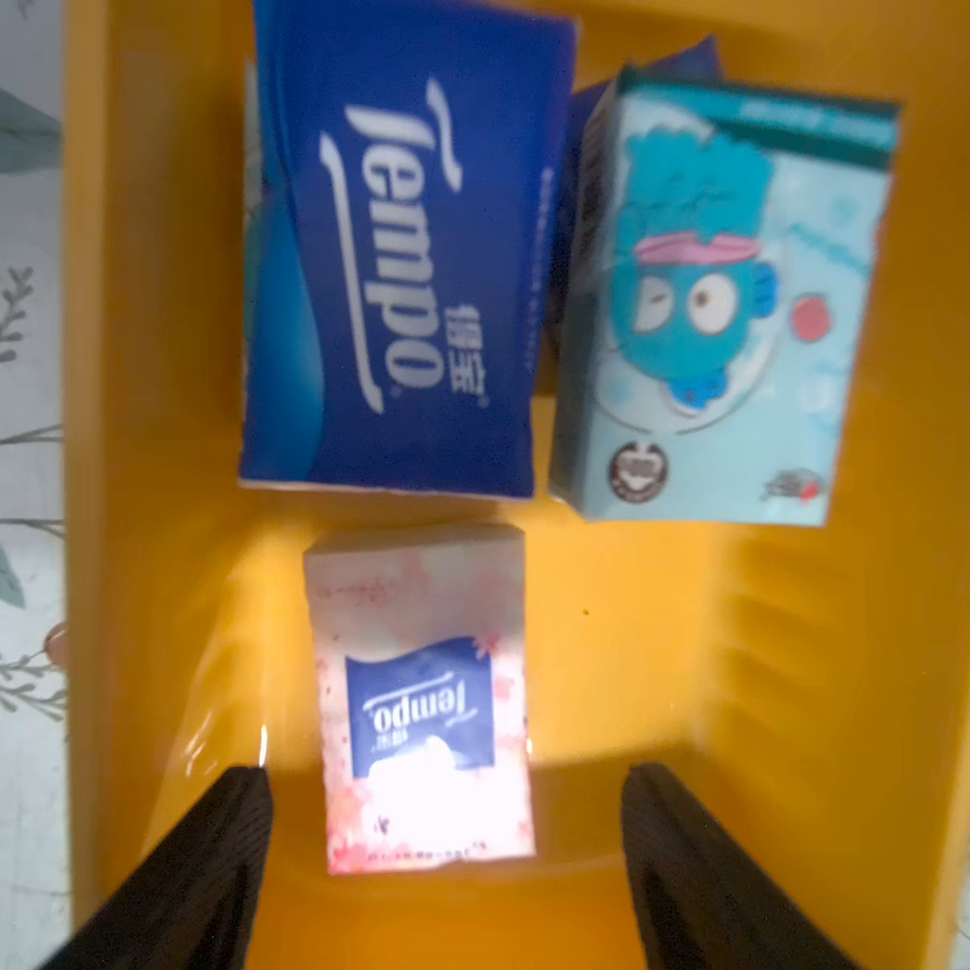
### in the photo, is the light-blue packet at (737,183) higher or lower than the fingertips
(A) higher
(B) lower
(A)

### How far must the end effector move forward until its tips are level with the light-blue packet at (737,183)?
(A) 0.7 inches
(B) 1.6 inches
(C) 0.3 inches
(B)

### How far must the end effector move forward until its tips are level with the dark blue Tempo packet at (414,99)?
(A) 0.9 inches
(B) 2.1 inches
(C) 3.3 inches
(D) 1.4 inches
(D)

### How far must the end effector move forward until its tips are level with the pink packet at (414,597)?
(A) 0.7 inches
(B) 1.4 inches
(B)

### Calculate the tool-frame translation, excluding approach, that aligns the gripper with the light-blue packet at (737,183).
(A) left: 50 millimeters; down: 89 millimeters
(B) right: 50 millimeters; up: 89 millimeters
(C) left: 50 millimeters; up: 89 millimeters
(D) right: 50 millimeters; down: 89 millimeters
(B)

